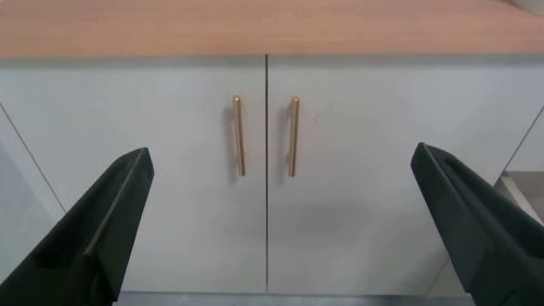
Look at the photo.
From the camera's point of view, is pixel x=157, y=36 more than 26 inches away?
no
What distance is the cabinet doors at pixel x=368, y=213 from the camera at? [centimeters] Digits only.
63.0
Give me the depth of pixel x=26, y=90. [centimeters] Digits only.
43.5
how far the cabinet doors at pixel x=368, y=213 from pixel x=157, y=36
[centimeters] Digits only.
44.6
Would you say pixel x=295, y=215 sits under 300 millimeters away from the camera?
no
